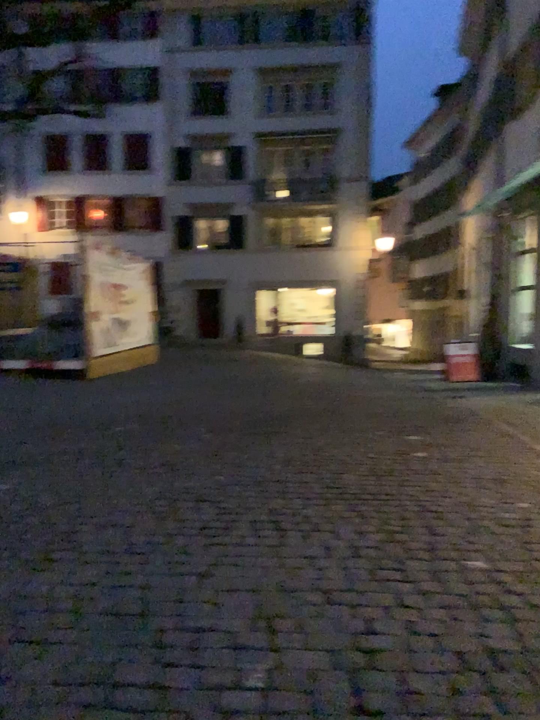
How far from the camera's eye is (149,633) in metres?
2.41

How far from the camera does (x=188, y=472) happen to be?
4773mm

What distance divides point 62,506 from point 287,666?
2.19 meters

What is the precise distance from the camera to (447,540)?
3.44 metres

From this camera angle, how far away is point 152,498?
13.5 feet

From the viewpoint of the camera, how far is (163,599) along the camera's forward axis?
2688 mm

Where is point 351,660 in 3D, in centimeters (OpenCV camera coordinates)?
(31, 116, 224)

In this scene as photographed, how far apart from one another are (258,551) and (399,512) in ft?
3.70

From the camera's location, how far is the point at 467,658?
227cm

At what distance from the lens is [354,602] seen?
106 inches

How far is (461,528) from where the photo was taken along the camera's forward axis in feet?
11.9

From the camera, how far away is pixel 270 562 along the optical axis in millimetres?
3105

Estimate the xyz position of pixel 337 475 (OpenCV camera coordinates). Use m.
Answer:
(0.55, 0.99, 4.78)

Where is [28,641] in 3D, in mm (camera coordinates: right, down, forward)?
(-941, 1130, 2332)

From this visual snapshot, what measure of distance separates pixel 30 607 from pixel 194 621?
0.72 metres
